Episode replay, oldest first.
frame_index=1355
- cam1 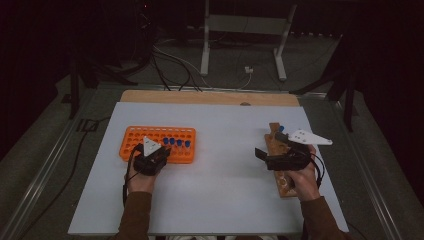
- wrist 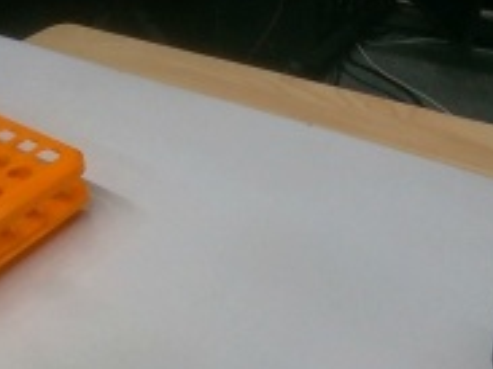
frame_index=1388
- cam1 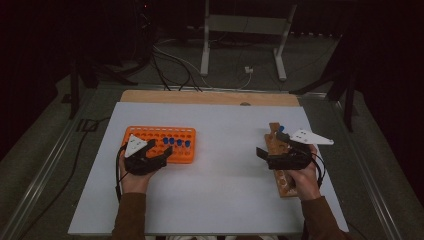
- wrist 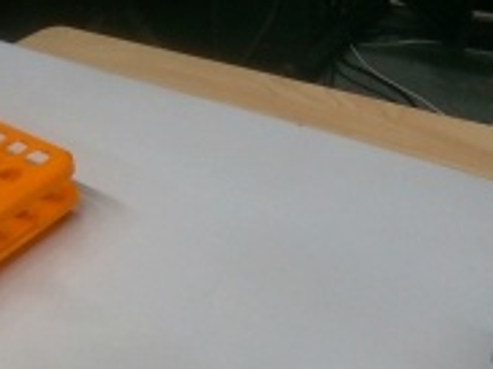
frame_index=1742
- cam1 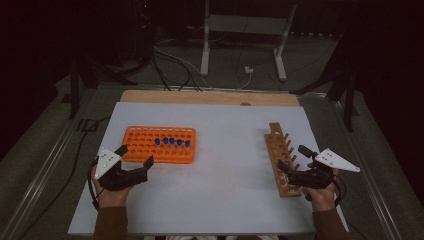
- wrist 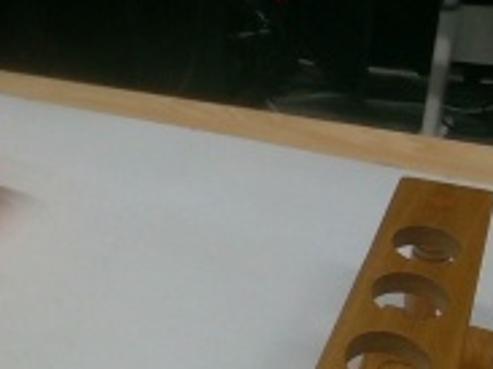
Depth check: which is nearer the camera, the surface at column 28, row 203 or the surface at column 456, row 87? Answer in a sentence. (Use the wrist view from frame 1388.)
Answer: Of the surface at column 28, row 203 and the surface at column 456, row 87, the lower depth value goes to the surface at column 28, row 203.
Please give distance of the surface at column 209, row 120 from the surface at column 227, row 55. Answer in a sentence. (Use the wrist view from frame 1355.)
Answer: The straight-line distance between the surface at column 209, row 120 and the surface at column 227, row 55 is 124.2cm.
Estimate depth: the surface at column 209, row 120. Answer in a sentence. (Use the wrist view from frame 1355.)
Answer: The estimated depth of the surface at column 209, row 120 from the camera is 46.7cm.
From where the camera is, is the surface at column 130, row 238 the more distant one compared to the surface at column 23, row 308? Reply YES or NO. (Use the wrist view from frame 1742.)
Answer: YES.
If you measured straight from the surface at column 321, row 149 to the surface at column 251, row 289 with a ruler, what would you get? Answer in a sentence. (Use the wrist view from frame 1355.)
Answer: distance from the surface at column 321, row 149 to the surface at column 251, row 289 is roughly 14.2cm
